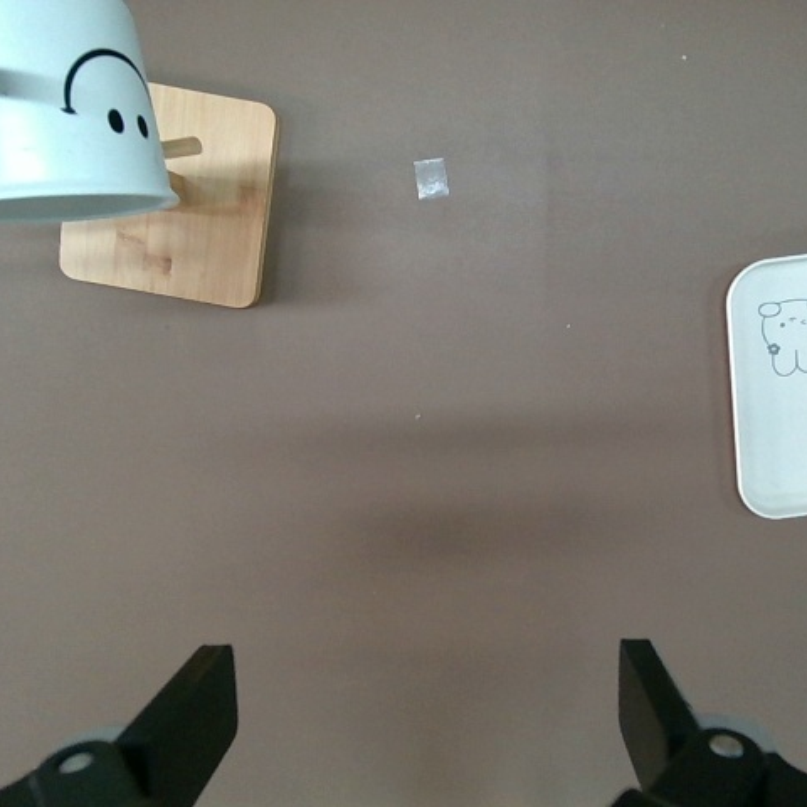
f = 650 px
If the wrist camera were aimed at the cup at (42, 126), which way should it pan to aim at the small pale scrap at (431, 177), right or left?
Right.

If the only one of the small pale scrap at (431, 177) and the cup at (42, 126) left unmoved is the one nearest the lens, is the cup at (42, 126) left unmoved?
Yes.

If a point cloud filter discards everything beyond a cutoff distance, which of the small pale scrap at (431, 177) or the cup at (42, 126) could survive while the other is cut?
The cup.

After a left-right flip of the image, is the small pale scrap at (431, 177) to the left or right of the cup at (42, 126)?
Left.

